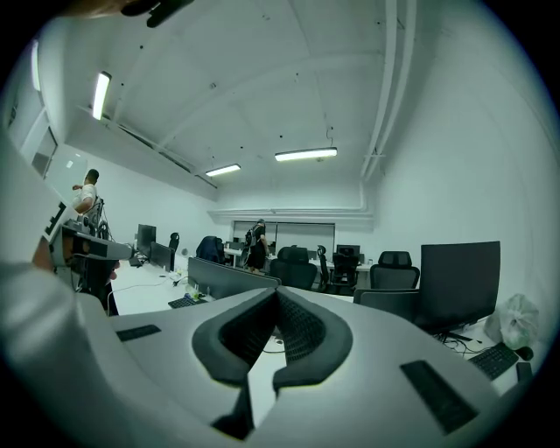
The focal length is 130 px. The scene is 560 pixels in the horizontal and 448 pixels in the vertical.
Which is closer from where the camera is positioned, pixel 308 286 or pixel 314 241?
pixel 308 286

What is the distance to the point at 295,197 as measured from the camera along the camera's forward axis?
149.87 inches

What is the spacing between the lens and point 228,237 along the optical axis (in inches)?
182.26

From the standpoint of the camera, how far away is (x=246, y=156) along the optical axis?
334.6 cm

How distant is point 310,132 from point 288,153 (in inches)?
27.87

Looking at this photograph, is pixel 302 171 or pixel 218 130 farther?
pixel 302 171

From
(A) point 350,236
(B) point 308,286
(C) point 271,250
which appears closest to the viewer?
(B) point 308,286

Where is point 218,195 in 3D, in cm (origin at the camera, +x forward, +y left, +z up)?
(510.7, 248.0, 108.0)

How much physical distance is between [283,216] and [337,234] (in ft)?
5.50

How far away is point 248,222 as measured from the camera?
15.157ft

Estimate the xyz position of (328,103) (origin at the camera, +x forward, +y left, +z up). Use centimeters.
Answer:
(168.5, -82.8, 196.4)

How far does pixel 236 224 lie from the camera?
15.826 ft

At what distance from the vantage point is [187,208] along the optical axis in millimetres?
3884

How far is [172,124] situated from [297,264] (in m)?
3.90

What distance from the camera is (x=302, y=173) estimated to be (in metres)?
3.82

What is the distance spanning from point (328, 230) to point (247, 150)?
3.07 m

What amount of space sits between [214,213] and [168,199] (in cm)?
176.9

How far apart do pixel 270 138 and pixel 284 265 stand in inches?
106.07

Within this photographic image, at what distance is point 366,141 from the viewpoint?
7.314 ft

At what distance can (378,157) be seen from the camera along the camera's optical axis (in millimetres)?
1930

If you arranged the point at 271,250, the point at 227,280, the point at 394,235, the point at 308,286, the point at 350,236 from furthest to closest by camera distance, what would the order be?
1. the point at 271,250
2. the point at 350,236
3. the point at 394,235
4. the point at 308,286
5. the point at 227,280

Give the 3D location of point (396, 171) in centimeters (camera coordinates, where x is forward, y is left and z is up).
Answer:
(173.2, -201.7, 86.8)

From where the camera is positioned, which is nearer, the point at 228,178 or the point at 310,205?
the point at 310,205
